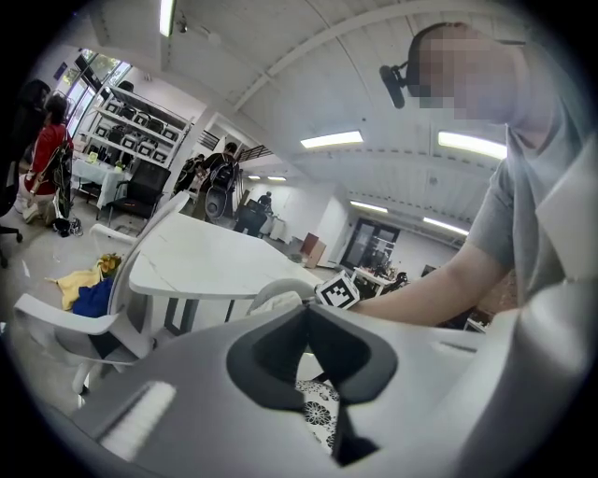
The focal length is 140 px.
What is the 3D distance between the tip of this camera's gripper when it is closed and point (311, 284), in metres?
0.501

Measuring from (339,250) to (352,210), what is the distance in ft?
5.281

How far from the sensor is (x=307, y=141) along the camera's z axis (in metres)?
2.241

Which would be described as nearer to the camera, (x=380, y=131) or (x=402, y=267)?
(x=380, y=131)

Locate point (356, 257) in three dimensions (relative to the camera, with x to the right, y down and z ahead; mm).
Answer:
(2013, 791, 4997)

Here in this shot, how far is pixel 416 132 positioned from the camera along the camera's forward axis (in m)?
1.372

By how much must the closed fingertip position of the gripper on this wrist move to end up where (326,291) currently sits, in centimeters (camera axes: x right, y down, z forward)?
(4.1, 6.0, 16.1)

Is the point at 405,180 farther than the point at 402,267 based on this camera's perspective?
No

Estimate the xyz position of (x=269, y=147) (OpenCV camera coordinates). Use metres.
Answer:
(-0.849, -2.327, 3.275)

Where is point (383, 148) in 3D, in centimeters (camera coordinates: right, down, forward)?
(143.9, -154.3, 205.5)

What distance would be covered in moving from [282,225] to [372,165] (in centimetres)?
324.9

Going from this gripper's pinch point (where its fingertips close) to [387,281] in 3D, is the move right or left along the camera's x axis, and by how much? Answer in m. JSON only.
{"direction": "right", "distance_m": 1.579}

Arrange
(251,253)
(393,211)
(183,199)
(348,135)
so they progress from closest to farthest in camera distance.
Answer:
(183,199) → (251,253) → (348,135) → (393,211)

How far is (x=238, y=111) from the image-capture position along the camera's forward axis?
2414mm

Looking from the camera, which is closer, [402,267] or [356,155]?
[356,155]

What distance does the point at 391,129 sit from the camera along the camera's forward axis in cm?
157.5

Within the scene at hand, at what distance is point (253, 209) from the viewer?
2.268m

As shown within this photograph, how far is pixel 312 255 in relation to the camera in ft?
13.462

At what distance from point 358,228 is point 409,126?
4093mm

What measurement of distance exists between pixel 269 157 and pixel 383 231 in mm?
4929

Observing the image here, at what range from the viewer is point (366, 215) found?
501.4 centimetres

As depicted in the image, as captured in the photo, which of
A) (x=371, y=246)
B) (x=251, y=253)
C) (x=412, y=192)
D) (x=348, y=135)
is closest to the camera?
(x=251, y=253)

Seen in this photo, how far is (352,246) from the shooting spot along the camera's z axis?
5.156 meters

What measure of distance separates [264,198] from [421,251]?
5.967 meters

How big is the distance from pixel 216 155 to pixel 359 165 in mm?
2875

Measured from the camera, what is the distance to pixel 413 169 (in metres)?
2.108

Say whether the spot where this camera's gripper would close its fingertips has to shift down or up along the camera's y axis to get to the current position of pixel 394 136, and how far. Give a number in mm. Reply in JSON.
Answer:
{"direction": "up", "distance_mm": 1595}
